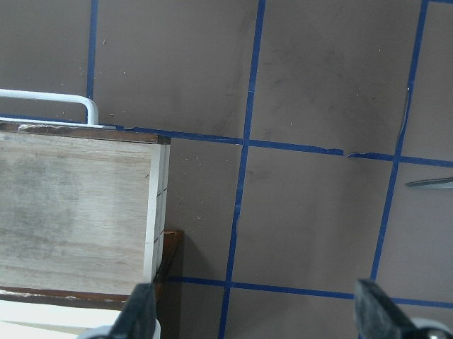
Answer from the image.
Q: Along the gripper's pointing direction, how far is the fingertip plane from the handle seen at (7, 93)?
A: Approximately 0.207 m.
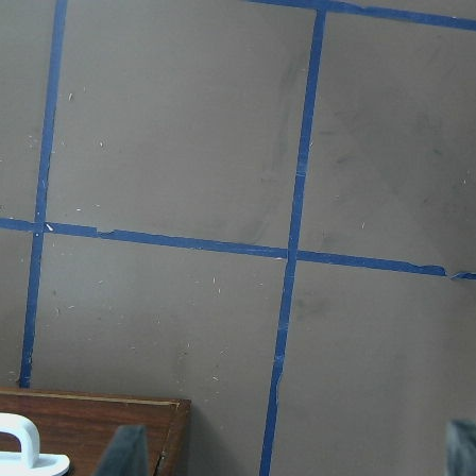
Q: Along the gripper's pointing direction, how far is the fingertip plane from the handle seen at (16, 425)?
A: Approximately 0.185 m.
